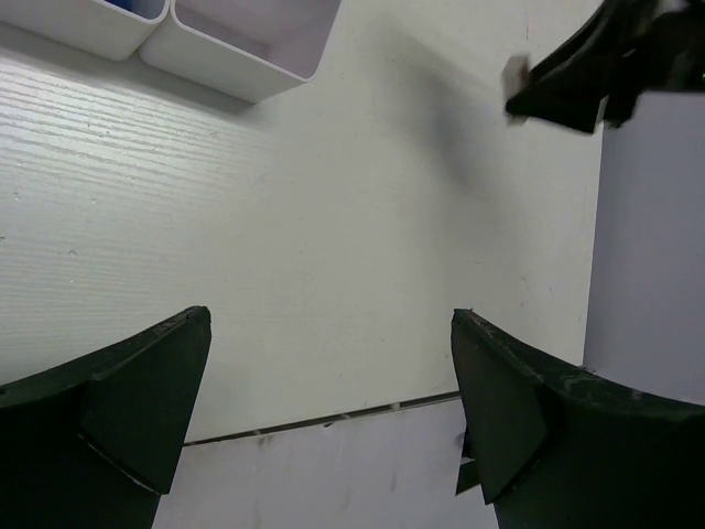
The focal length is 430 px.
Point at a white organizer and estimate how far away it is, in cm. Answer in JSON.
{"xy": [260, 43], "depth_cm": 32.5}
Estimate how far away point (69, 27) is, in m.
0.230
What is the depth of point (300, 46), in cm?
29.3
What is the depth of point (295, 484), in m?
0.375
